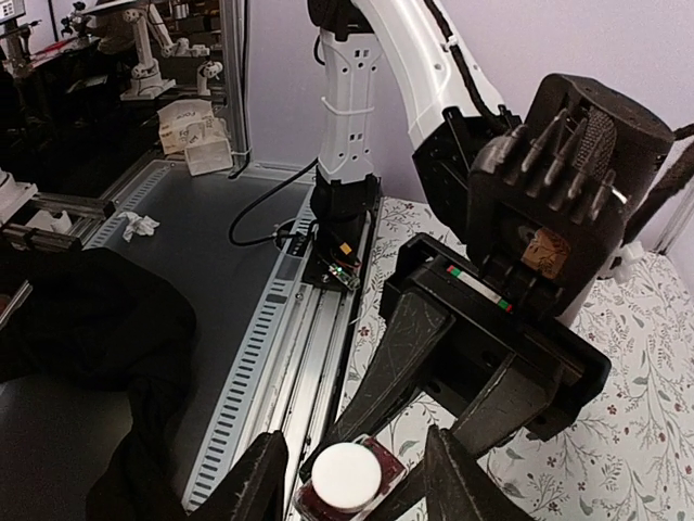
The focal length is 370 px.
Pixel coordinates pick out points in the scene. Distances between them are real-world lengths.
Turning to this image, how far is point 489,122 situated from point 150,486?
43.7cm

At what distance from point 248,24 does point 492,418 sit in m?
0.70

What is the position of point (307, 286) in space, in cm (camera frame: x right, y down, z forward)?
(-5.9, 4.0, 53.3)

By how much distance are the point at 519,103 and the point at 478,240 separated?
0.62m

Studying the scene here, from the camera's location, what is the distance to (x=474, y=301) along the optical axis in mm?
131

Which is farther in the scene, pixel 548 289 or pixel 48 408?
pixel 48 408

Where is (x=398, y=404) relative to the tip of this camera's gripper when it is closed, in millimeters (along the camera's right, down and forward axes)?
(16, -1, 30)

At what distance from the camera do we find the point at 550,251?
78mm

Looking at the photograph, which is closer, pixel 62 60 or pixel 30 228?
pixel 30 228

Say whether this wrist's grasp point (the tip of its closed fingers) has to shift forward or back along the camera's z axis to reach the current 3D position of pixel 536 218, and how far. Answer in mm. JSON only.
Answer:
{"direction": "back", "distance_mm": 22}

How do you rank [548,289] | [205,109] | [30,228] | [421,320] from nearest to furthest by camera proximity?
[548,289], [421,320], [30,228], [205,109]

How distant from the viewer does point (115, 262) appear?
46.3cm

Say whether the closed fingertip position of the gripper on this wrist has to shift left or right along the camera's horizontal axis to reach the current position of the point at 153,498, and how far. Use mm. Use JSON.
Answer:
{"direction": "left", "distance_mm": 191}

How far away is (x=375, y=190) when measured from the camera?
507 mm

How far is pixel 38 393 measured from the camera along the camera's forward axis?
0.36 meters

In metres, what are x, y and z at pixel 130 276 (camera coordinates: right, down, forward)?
(-0.299, 0.025, 0.448)

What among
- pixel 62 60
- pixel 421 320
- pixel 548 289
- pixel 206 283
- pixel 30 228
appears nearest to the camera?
pixel 548 289

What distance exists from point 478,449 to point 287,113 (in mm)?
691

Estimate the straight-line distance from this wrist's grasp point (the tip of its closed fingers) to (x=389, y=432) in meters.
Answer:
0.33

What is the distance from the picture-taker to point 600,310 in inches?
20.70

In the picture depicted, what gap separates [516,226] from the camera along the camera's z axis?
8.1 centimetres

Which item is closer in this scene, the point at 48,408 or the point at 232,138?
the point at 48,408

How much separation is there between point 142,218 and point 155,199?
0.10 m

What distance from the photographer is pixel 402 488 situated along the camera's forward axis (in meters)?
0.10

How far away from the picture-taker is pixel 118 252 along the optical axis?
555mm

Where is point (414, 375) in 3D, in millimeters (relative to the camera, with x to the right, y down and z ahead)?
(23, 40, 122)

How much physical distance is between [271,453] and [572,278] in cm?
8.3
